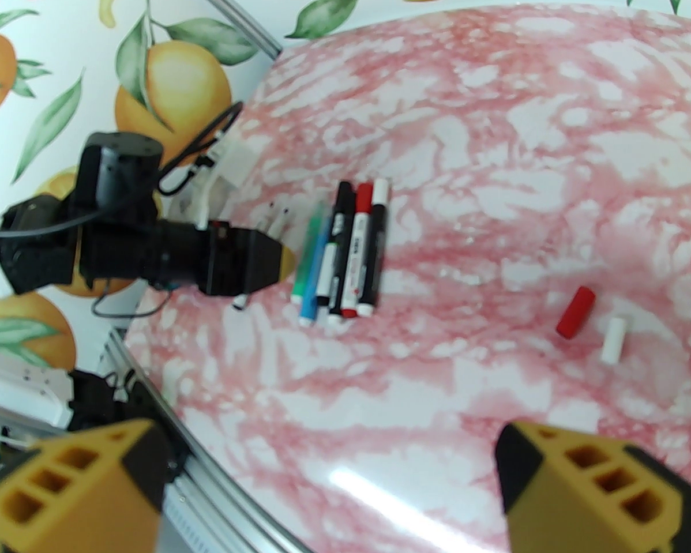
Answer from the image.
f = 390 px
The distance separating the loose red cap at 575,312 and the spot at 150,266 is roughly 0.338 m.
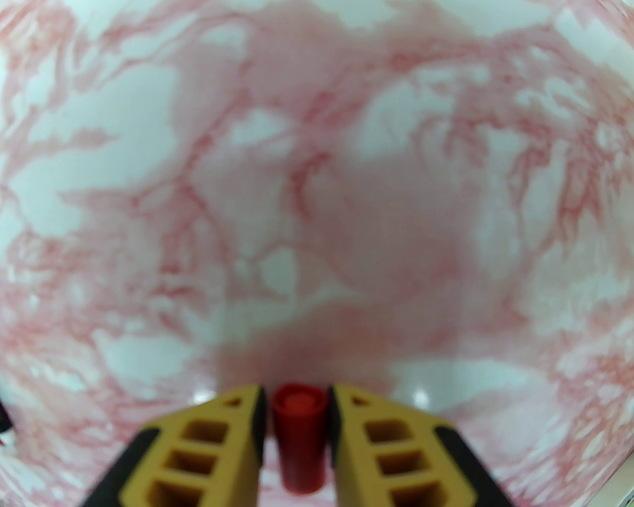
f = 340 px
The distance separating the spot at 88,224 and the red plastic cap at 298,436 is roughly 0.096 m.
